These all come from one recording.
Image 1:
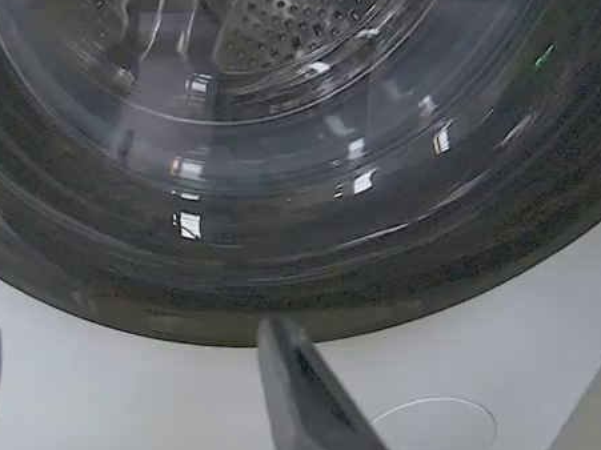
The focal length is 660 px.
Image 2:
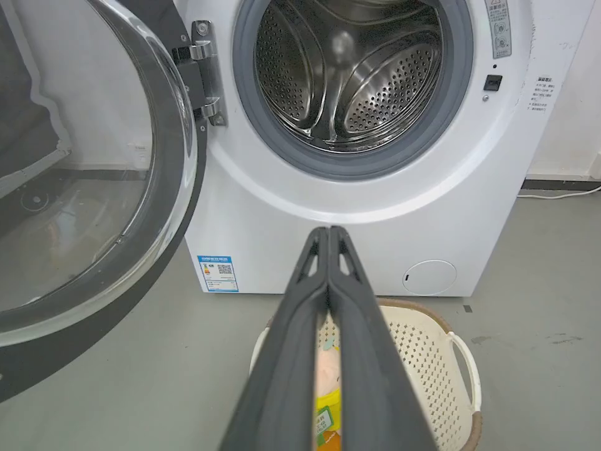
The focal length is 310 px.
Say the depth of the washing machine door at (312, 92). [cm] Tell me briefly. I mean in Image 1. Roughly 43.8cm.
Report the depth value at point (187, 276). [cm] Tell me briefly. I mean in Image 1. Estimated at 40.1cm.
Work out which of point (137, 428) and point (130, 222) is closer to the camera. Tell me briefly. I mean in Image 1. Going with point (130, 222).
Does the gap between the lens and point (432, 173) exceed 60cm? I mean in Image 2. no
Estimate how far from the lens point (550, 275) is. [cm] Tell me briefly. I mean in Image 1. 49.3cm, roughly.
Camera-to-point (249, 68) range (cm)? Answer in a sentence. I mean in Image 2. The camera is 43.6cm from point (249, 68).
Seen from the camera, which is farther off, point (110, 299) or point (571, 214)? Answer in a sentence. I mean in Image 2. Point (571, 214) is further away.
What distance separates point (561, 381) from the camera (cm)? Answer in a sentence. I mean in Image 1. Its depth is about 55.6cm.
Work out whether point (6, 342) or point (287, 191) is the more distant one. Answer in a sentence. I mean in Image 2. My answer is point (287, 191).
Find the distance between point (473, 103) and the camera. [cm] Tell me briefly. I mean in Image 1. Looks like 40.9cm.
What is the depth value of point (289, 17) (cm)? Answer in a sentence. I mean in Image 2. It's about 61.3cm away.
